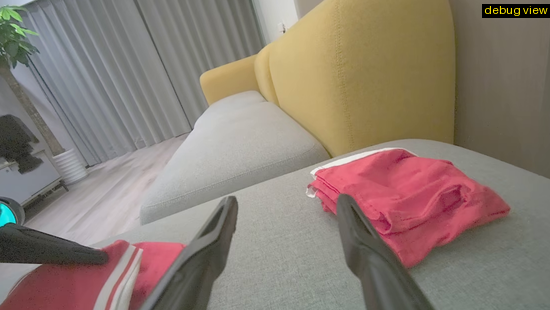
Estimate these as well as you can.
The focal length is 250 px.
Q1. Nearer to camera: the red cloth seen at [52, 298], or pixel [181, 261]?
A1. Pixel [181, 261], by the look of it.

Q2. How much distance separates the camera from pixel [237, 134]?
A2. Approximately 0.932 metres.

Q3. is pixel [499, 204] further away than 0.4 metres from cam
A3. No

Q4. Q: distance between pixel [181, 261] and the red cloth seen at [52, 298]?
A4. Estimated: 0.215 metres.

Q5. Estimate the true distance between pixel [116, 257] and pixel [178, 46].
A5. Somewhere around 3.821 metres.

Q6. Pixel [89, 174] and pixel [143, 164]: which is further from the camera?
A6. Looks like pixel [89, 174].

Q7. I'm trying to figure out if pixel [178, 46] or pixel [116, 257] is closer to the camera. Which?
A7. Pixel [116, 257] is closer to the camera.

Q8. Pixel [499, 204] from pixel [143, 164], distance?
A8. ~3.068 metres

